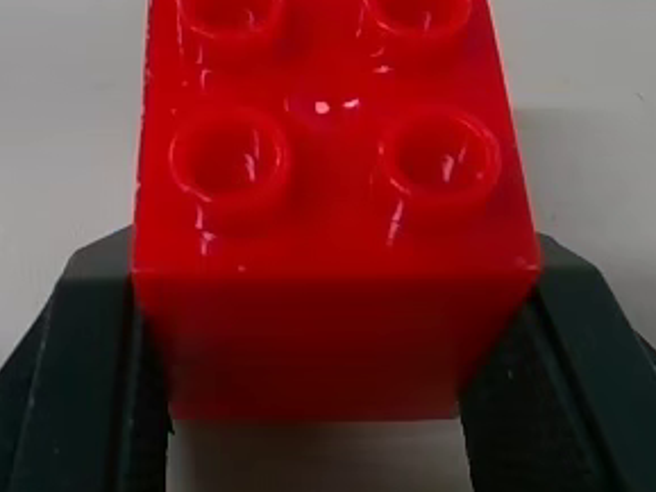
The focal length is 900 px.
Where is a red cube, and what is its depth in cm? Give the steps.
Position in the image: (334, 248)
Edges: (136, 193), (524, 188)
Size in pixels = √((524 - 136)² + (193 - 188)²) = 388 px
Real size ≈ 3.1 cm
Depth = focal length × real size / size in pixels = 900 × 3.1 / 388 = 7.2 cm
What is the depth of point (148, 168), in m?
0.075
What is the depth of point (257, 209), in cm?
6.9
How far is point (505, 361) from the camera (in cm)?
7.5
